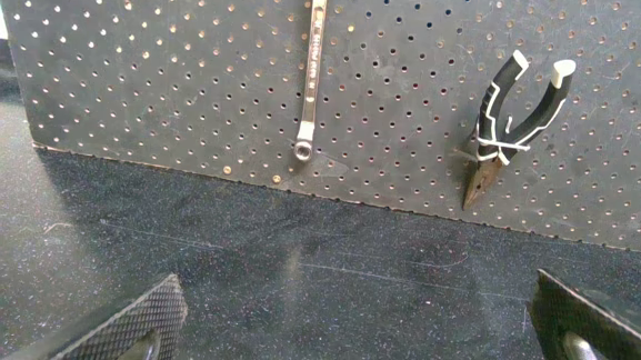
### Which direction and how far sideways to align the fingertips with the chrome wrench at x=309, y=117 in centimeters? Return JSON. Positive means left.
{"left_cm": 5.2}

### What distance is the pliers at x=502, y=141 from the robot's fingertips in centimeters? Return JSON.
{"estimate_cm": 25.1}

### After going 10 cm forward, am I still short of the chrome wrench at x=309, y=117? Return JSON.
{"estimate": true}

